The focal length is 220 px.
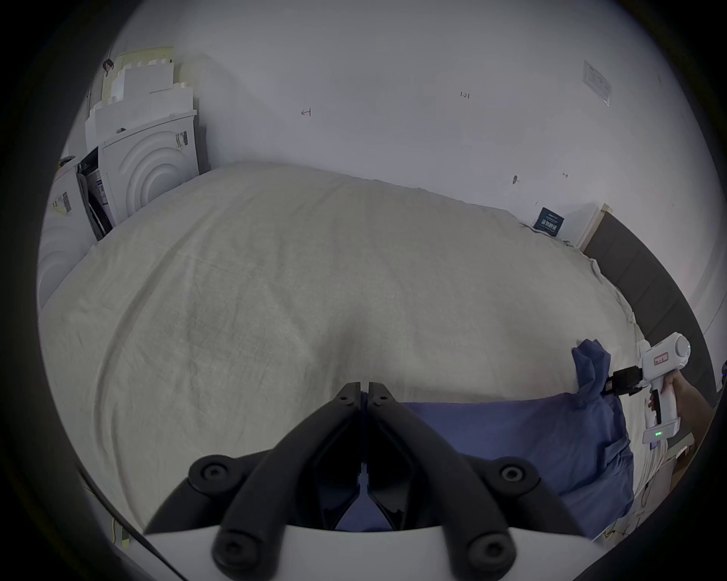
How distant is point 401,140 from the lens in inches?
29.00

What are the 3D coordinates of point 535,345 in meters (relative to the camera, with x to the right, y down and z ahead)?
(0.306, 0.096, 0.296)

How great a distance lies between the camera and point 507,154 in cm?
66.8

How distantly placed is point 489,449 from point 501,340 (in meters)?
0.178

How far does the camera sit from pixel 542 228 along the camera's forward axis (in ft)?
2.749

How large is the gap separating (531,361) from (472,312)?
13.5 cm

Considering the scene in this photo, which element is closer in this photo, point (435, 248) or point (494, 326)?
point (494, 326)

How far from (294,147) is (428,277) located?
882mm

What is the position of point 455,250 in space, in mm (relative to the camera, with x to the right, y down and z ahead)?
(208, -94, 460)

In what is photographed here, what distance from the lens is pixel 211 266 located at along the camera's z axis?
0.310 m

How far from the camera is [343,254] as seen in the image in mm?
380

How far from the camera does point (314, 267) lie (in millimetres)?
345

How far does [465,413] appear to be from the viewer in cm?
19.8

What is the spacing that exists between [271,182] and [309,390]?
2.206 feet

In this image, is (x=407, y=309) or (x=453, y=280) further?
(x=453, y=280)

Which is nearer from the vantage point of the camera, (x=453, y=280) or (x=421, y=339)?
(x=421, y=339)

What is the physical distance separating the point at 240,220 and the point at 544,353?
2.224ft

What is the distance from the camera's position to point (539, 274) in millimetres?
467

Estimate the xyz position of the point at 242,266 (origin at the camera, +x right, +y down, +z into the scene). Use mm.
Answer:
(-204, -42, 322)

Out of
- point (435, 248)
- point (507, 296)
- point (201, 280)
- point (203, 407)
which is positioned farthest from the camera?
point (435, 248)

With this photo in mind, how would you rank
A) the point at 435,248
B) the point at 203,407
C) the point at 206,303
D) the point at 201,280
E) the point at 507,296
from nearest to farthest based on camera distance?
the point at 203,407 → the point at 206,303 → the point at 201,280 → the point at 507,296 → the point at 435,248

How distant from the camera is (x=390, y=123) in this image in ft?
2.284

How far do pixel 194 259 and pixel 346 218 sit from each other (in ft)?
1.122
